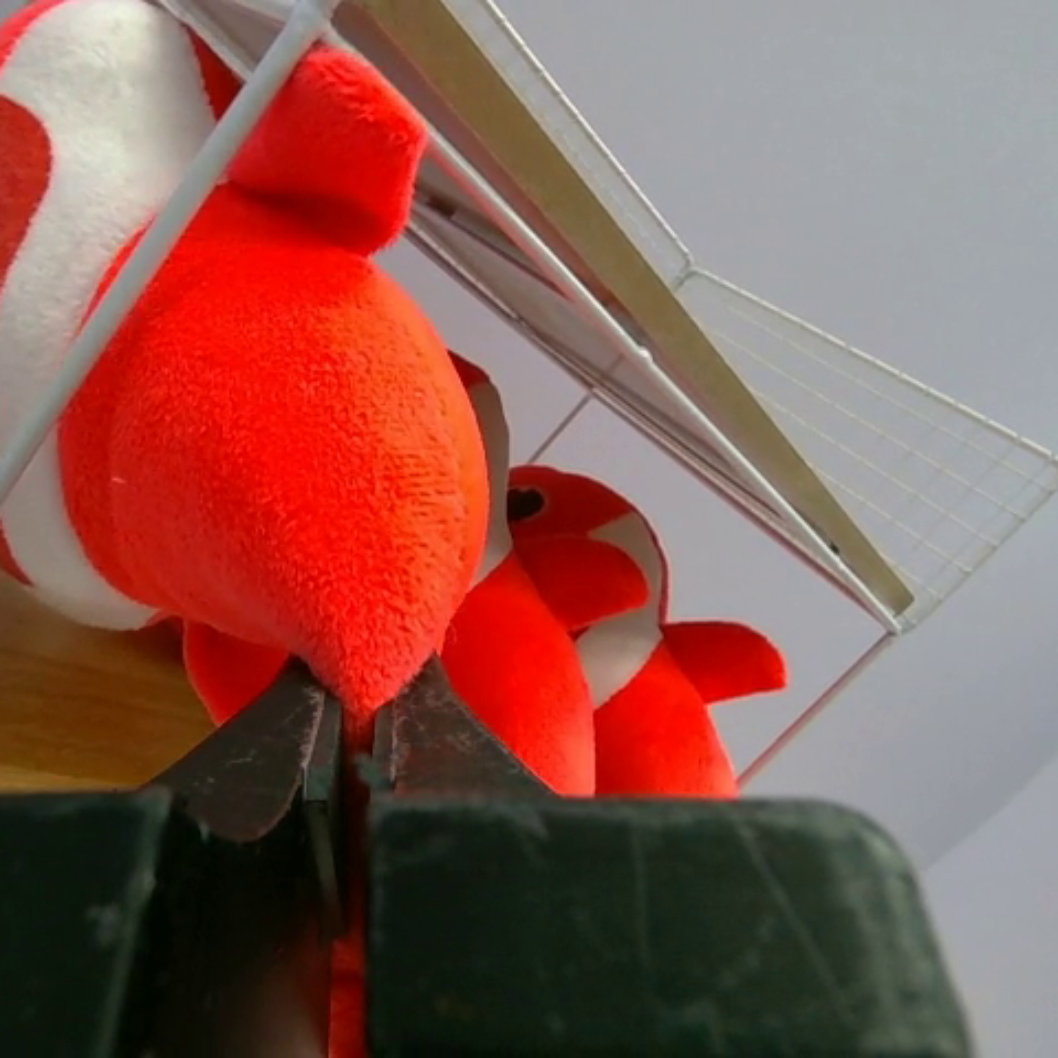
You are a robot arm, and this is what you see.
If the toy @ (655, 671) marks the destination, how far should the small fin @ (730, 660) travel left/right, up/down and forward/back as the camera sees it? Answer in cm. Count right and down and forward as positive. Return JSON.

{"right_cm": -3.0, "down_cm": 0.3, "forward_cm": -0.8}

Suppose the fingers open to 2 centimetres. Is the small fin too wide to slip between them? Return JSON.

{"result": true}

